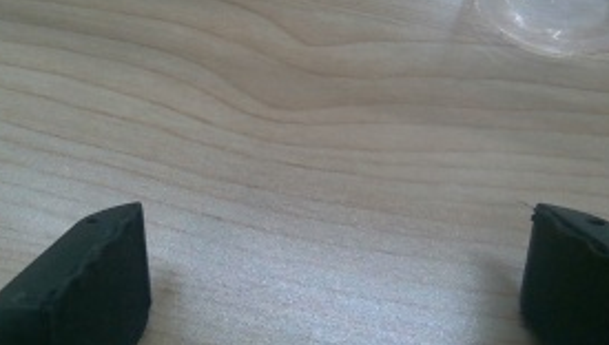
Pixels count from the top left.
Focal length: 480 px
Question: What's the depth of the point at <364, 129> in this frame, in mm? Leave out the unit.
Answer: 126

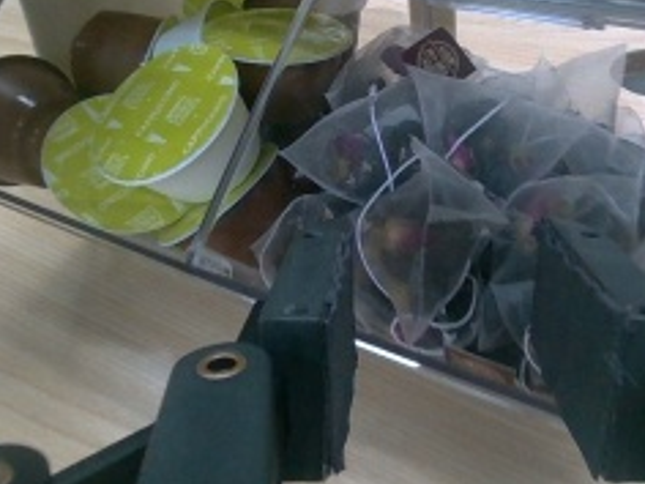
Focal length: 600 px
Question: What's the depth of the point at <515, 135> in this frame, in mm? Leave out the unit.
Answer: 175

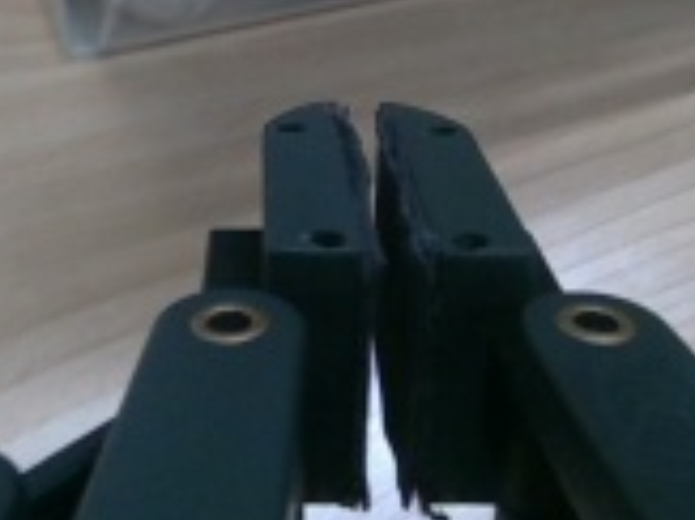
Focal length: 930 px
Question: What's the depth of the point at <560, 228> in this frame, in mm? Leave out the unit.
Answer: 256

